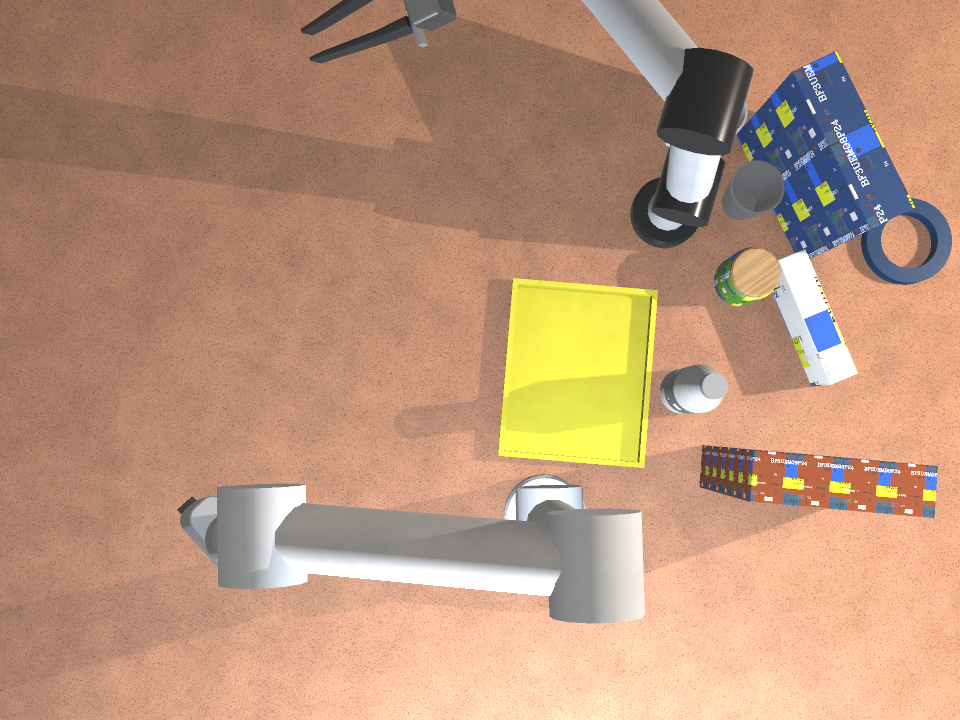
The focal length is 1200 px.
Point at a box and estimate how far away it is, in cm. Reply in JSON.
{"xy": [825, 158], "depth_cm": 135.9}
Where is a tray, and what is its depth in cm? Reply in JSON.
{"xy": [578, 373], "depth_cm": 161.1}
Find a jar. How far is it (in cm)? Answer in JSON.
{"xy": [747, 276], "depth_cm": 151.2}
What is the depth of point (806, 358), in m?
1.583
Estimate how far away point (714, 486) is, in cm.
150.2
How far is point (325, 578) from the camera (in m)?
1.600
